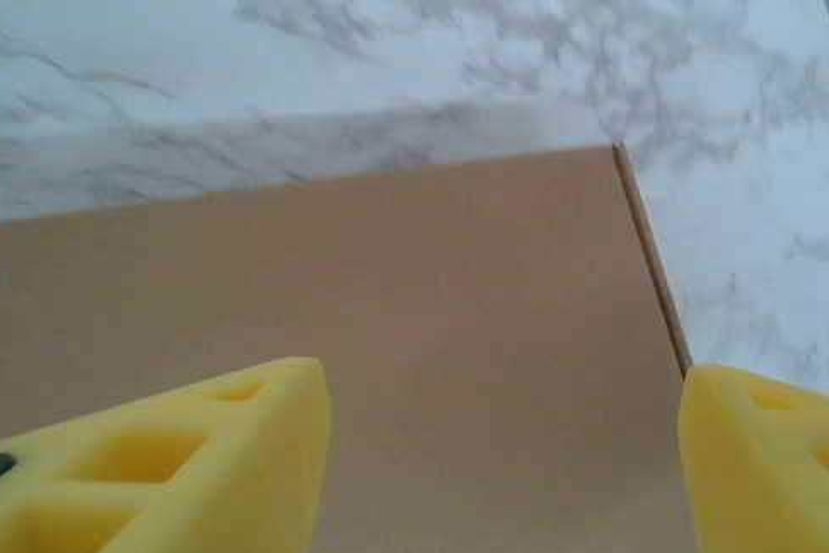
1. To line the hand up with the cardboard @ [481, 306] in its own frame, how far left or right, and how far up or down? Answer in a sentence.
Move the gripper 1.1 centimeters to the left and 9.9 centimeters down.
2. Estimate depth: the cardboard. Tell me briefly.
Somewhere near 26.5 centimeters.
